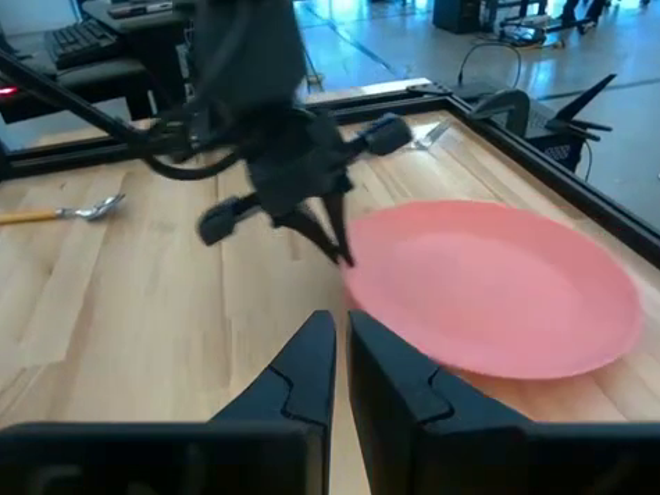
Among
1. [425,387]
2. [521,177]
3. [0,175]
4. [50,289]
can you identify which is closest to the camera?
[425,387]

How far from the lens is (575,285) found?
15.63 inches

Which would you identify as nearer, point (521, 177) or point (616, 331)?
point (616, 331)

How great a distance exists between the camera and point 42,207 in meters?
0.580

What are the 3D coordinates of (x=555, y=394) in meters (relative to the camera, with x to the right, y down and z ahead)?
(0.156, 0.102, 0.320)

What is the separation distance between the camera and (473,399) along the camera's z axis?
0.066 metres

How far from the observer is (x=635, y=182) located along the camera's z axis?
238.6 centimetres

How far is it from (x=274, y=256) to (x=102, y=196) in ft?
0.974

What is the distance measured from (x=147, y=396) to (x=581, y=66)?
4343 millimetres

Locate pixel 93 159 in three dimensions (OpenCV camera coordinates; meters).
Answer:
(-0.371, -0.138, 0.679)

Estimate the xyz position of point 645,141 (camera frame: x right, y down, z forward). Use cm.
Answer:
(184.9, -62.5, 274.5)

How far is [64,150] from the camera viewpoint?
0.699 meters

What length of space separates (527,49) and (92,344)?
4.699 meters

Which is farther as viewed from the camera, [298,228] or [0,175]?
[0,175]

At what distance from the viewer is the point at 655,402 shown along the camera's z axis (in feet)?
1.025

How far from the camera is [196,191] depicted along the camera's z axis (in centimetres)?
58.9

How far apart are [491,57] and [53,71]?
3915 mm

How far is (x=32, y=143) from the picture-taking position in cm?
74.6

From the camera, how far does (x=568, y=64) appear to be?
379.6 centimetres

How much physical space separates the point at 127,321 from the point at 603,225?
1.574ft

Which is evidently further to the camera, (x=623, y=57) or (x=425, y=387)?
(x=623, y=57)

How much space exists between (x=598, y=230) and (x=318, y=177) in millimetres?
324

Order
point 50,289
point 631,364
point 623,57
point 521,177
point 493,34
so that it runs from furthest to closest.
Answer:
1. point 493,34
2. point 623,57
3. point 521,177
4. point 50,289
5. point 631,364
